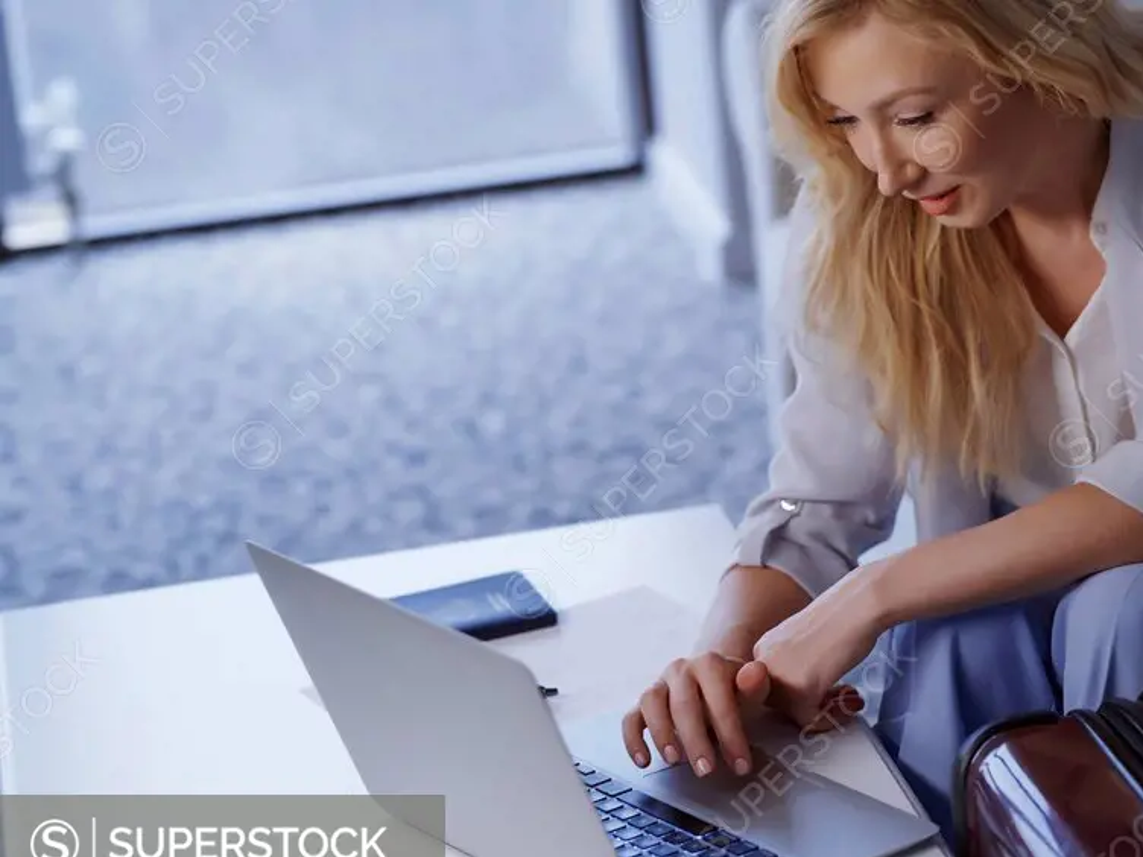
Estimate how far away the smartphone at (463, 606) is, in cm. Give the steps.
Opposite edges: (389, 600), (557, 622)
Actual size across the line of sight ≈ 12.4 cm
Size in pixels = √((557 - 389)² + (622 - 600)²) = 169 px
Focal length ≈ 4150 px
Distance = focal length · actual size / size in pixels = 4150 · 12.4 / 169 = 304.5 cm
